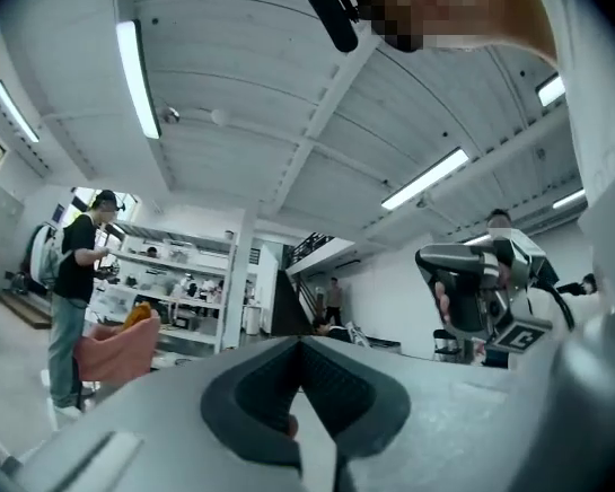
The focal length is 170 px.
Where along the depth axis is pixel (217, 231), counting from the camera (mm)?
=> 5835
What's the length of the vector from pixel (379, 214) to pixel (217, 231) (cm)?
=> 545.4
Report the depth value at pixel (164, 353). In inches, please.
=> 63.4
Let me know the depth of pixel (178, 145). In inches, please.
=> 68.2
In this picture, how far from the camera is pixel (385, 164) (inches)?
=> 80.5
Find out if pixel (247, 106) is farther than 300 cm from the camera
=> No
